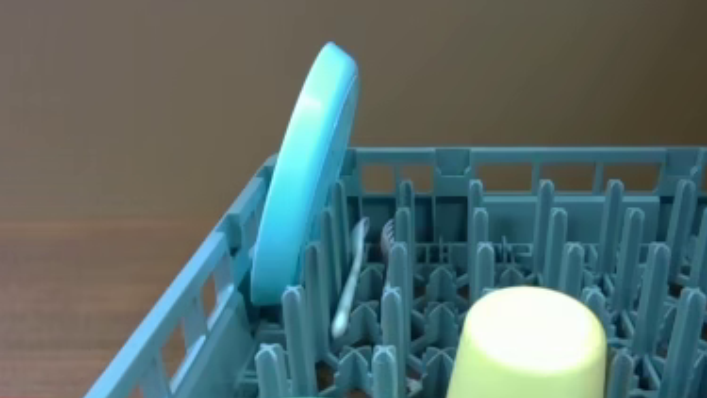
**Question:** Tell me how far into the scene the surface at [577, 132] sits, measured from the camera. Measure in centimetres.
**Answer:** 59.1

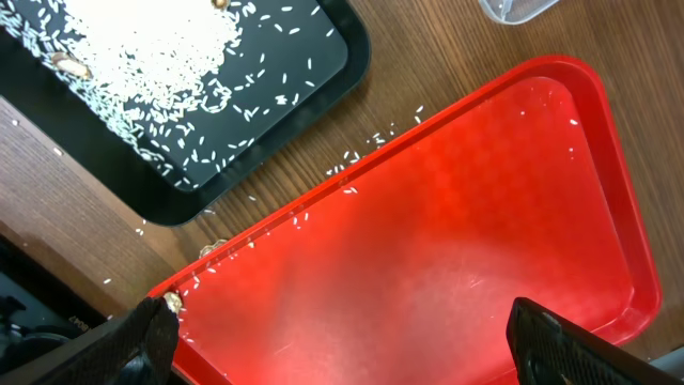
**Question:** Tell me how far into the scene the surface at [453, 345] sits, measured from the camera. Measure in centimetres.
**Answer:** 33.9

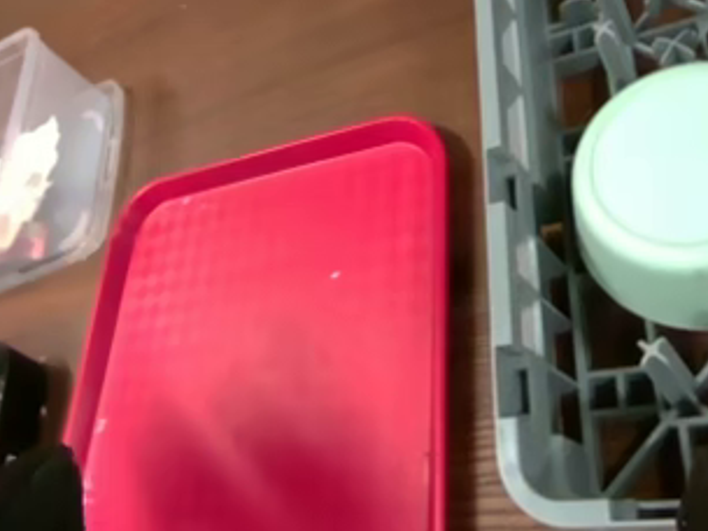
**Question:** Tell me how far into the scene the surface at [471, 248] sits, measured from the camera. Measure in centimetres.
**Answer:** 45.3

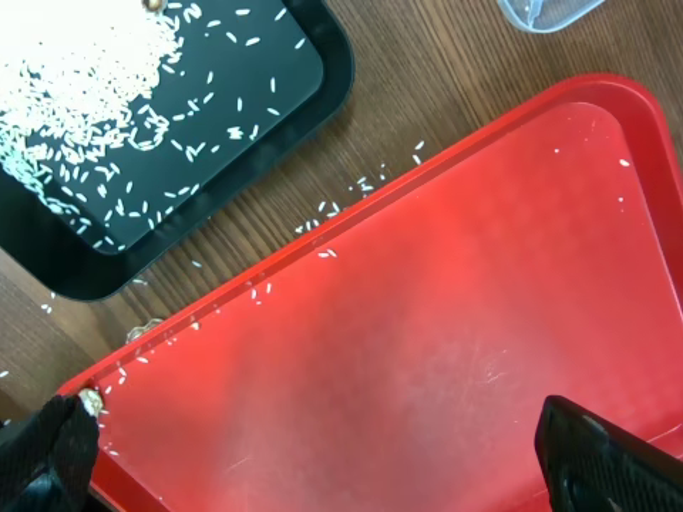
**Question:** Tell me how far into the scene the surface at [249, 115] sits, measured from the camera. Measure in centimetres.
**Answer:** 24.0

